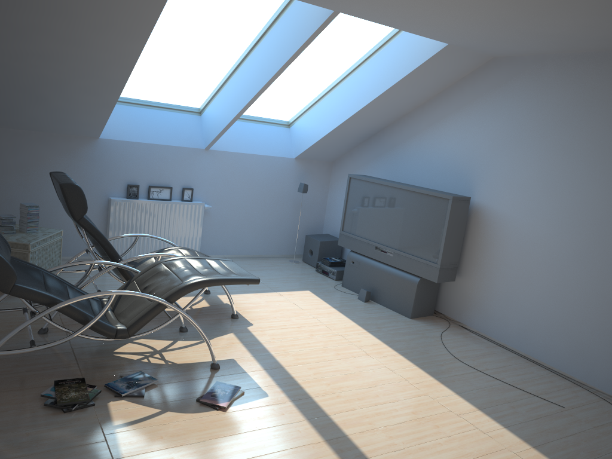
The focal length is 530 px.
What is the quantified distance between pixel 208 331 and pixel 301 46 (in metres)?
2.79

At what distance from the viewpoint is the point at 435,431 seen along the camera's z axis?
3.65 meters

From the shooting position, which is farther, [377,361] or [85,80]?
[85,80]

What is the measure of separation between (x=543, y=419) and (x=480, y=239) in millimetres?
2170

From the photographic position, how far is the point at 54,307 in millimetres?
3413

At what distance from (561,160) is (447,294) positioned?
196 cm

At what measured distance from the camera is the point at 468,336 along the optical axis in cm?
564

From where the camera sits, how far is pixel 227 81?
6.43 m

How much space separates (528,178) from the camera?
5.26 meters

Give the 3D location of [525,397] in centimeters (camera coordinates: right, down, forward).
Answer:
(181, 138, 437)

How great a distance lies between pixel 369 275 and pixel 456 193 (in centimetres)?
144

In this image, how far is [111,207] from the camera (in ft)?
21.2

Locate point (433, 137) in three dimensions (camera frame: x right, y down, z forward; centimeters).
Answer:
(153, -111, 635)

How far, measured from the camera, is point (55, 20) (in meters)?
4.20

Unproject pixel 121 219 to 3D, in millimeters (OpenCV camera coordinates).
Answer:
(-2283, -129, 6542)

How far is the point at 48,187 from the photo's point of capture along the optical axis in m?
6.16

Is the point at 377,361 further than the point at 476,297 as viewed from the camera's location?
No

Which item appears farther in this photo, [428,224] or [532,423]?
[428,224]

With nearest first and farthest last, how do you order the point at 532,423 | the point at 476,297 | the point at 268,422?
the point at 268,422, the point at 532,423, the point at 476,297

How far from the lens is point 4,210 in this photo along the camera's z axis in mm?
5976

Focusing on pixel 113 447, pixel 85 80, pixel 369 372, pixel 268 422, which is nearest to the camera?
pixel 113 447

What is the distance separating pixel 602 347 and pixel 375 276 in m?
2.54

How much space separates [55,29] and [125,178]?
8.17 feet
